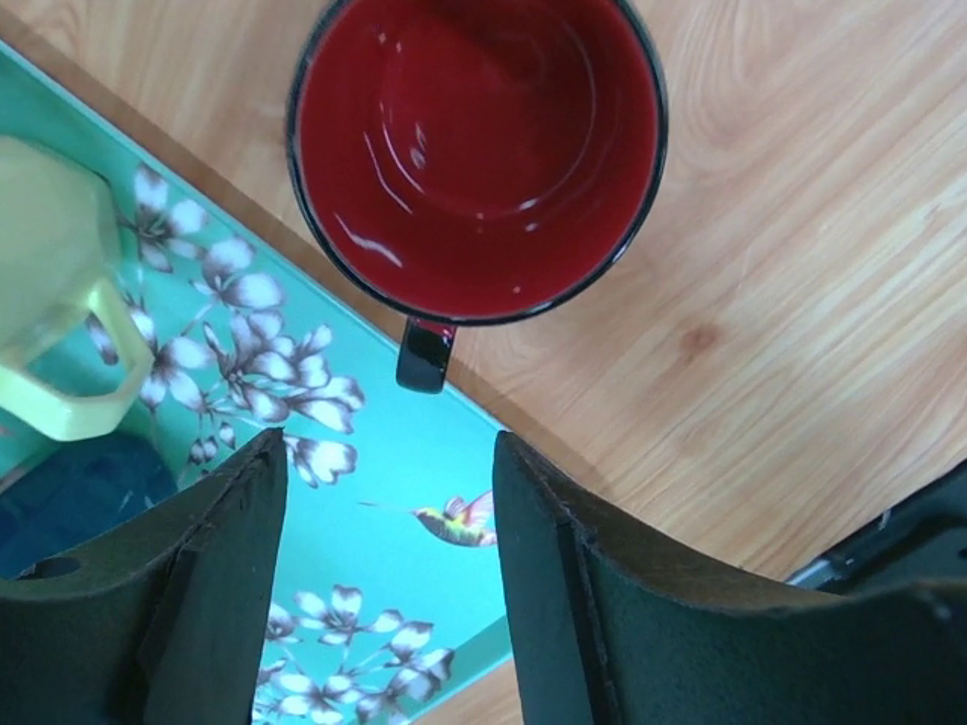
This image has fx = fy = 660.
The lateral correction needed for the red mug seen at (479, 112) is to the right.
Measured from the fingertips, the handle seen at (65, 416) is 4 inches away.
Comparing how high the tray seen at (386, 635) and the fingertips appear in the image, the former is lower.
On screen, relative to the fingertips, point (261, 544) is lower.
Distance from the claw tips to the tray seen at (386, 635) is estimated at 10 inches.
